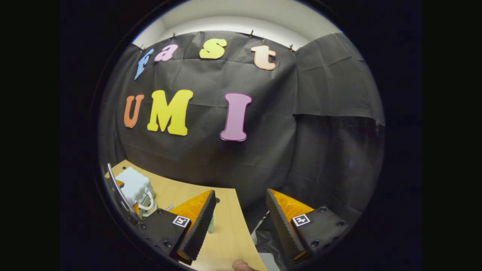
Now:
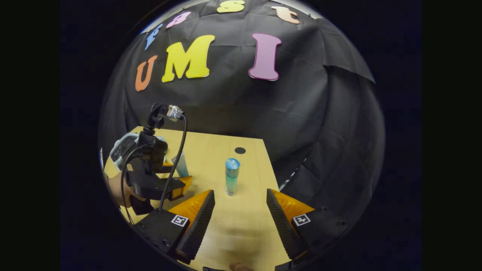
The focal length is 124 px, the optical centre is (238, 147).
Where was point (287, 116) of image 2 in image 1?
[256, 168]
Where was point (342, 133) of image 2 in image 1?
[309, 177]
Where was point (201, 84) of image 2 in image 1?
[181, 141]
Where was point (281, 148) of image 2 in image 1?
[251, 195]
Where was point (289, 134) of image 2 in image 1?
[259, 183]
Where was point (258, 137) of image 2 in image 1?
[231, 187]
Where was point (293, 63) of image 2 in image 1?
[262, 119]
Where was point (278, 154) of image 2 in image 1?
[248, 200]
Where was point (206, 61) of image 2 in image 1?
[185, 120]
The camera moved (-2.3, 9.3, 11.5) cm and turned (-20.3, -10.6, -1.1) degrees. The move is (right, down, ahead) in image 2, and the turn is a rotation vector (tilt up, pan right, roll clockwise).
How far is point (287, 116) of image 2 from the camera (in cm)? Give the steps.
In image 1: (256, 168)
Lens distortion: too large to triangulate
Depth by eye ≈ 71.0 cm
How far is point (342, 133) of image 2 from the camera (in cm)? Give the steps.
In image 1: (309, 177)
Lens distortion: too large to triangulate
Depth by eye ≈ 56.7 cm
